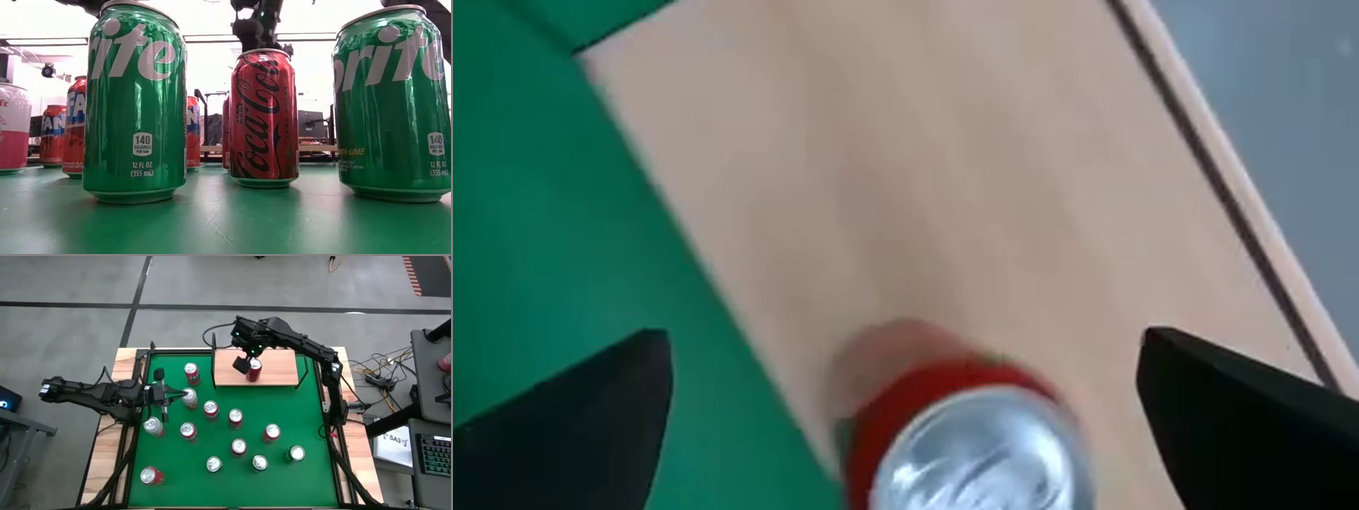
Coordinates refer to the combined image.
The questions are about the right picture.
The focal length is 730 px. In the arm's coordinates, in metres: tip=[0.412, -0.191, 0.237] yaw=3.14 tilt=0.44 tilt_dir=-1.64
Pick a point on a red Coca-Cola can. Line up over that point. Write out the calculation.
Red Coca-Cola can: at (968, 484)
Spot straight below the gripper: (866, 325)
Gap right in the picture ≈ 0.018 m
Gap up in the picture ≈ -0.033 m
Picture right, in the arm's axes = (cos(yaw), sin(yaw)) = (cos(3.14), sin(3.14)) = (-1.000, 0.002)
Picture up, in the arm's axes = (-sin(yaw), cos(yaw)) = (-0.002, -1.000)
Move = gap right · picture right + gap up · picture up = 0.018 · (-1.000, 0.002) + (-0.033) · (-0.002, -1.000) = (-0.018, 0.033) m
Goal = tip + move = (0.412, -0.191) + (-0.018, 0.033) = (0.394, -0.158) m
Distance to move = √((-0.018)² + 0.033²) = 0.038 m
Lined up before the move (within 0.02 m)? 0.038 ≥ 0.02, so no
